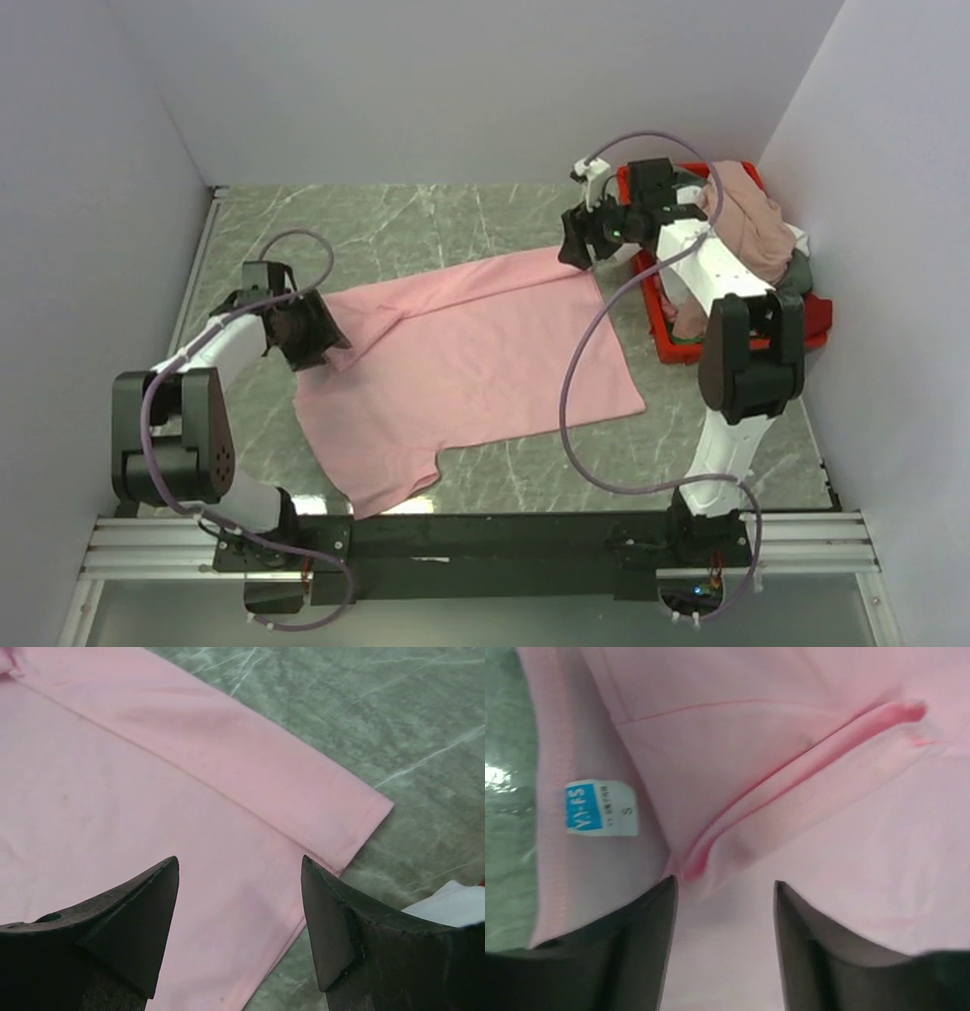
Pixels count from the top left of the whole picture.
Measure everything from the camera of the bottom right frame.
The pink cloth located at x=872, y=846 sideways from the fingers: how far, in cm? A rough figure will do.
10 centimeters to the right

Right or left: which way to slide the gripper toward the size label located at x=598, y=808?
left

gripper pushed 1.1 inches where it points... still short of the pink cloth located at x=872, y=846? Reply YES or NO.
YES

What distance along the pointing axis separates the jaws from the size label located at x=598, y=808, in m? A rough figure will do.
0.02 meters

